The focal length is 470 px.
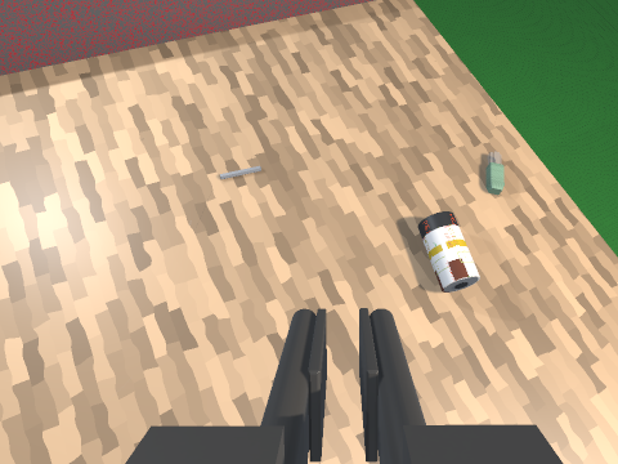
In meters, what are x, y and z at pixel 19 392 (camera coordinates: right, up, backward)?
(-0.192, -0.107, -0.329)

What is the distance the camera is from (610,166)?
4.452ft

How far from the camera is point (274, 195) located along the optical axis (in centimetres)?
42.2

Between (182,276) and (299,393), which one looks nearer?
(299,393)

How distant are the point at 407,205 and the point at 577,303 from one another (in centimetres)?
17.3

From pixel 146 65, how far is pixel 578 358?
479mm

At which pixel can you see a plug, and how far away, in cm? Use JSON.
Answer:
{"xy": [495, 173], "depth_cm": 44.5}

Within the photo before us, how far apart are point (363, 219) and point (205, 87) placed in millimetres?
206

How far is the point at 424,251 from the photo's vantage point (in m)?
0.410

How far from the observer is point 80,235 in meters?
0.386

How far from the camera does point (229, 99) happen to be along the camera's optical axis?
18.41 inches

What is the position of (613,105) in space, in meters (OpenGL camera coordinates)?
(1.001, 0.417, -1.486)

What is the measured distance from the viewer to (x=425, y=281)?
396 mm

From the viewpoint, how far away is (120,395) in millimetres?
333

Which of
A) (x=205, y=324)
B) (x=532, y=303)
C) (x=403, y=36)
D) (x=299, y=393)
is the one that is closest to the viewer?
(x=299, y=393)

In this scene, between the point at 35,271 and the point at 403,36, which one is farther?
the point at 403,36

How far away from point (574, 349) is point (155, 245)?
356mm

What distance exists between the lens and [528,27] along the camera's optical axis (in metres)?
1.624

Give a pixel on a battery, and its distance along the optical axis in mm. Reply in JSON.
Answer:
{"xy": [448, 251], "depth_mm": 376}
